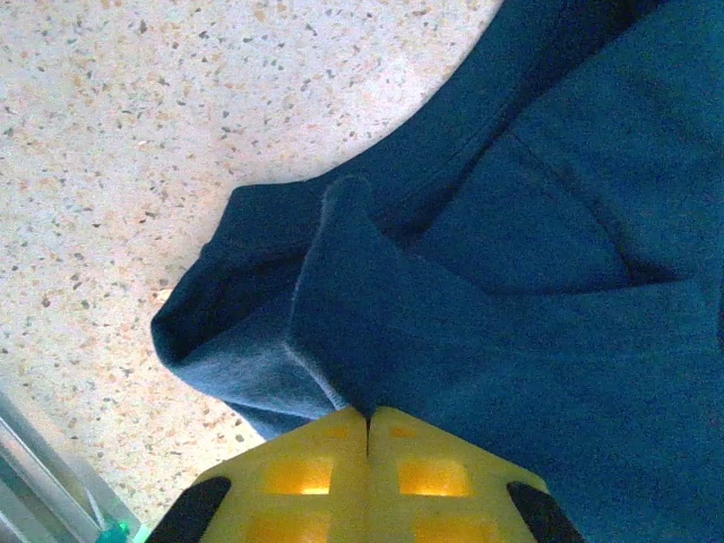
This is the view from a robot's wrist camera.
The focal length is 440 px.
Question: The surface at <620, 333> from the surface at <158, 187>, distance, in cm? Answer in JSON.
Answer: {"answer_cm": 19.3}

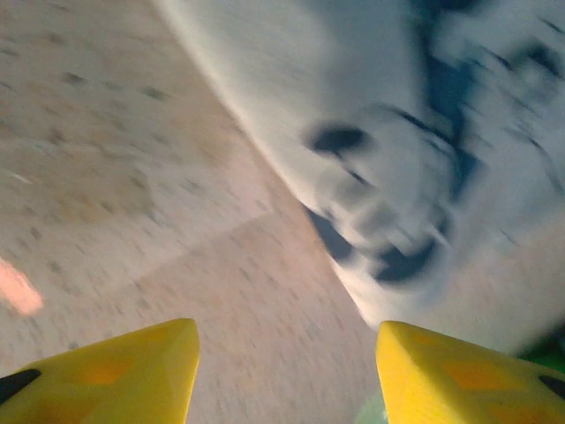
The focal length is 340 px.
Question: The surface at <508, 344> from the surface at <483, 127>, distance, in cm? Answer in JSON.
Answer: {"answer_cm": 40.5}

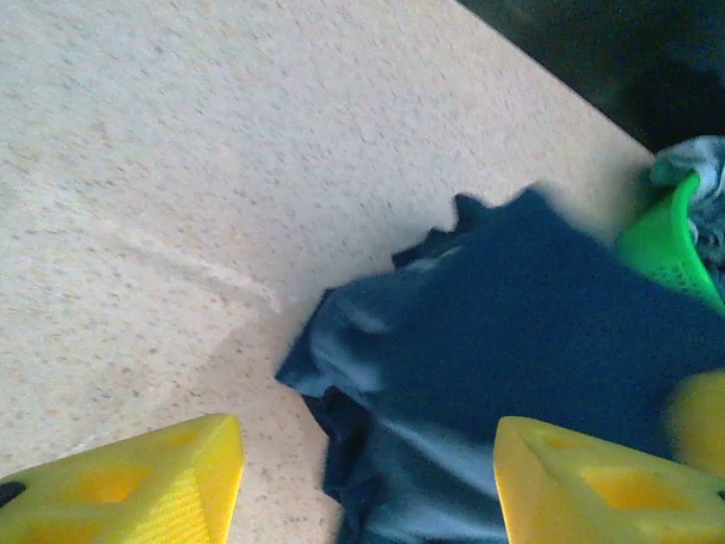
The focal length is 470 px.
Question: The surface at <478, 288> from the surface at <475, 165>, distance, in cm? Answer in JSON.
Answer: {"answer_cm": 31.1}

